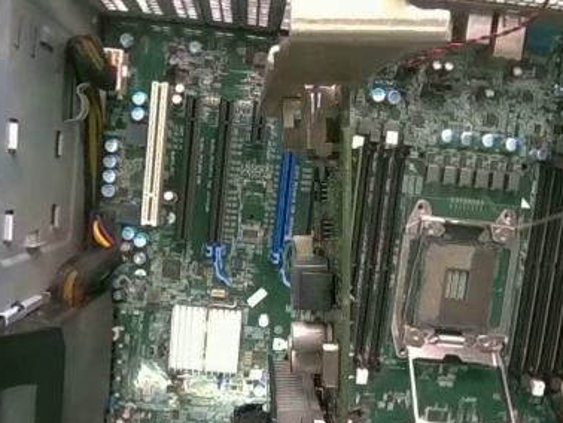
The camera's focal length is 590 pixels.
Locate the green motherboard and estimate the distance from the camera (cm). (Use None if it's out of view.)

(x=209, y=407), 37.3 centimeters

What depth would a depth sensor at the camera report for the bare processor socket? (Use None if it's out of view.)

37.9 centimeters

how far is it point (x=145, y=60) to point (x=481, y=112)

21.1 centimeters

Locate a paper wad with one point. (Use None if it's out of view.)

None

